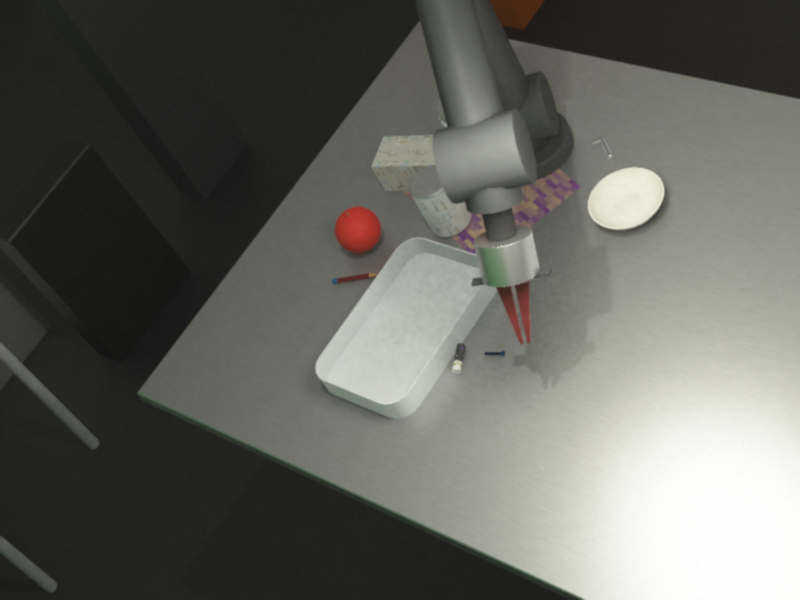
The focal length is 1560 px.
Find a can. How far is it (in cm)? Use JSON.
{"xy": [437, 204], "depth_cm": 256.8}
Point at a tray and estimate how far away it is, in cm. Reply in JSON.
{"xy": [405, 328], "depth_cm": 254.9}
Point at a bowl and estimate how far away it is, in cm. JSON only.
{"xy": [626, 198], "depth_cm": 253.1}
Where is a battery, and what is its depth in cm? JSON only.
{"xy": [458, 358], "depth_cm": 245.4}
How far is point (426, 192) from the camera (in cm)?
256.2
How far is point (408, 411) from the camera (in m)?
2.437
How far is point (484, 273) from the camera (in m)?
2.217
